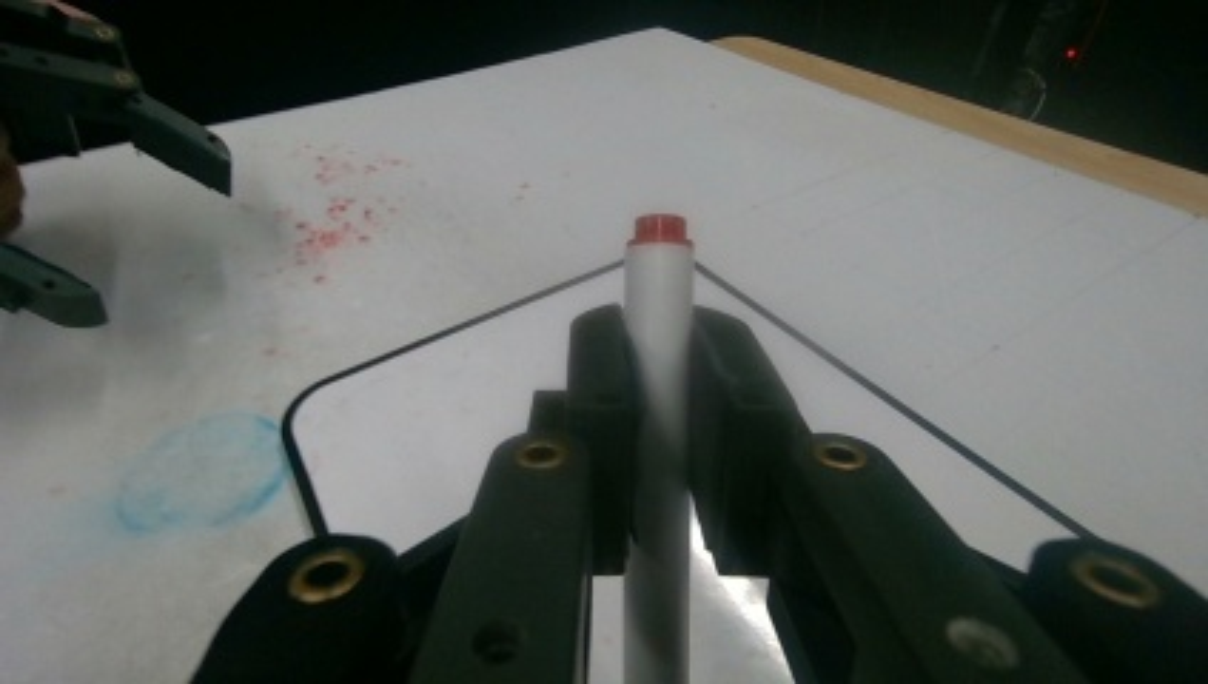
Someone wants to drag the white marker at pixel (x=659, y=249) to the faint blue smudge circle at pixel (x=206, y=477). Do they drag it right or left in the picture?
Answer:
Left.
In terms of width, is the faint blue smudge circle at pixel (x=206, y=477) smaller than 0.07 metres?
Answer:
Yes.
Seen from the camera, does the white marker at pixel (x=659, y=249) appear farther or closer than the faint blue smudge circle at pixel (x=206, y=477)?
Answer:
Closer.
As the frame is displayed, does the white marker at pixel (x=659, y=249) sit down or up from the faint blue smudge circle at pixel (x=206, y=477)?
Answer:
Up.
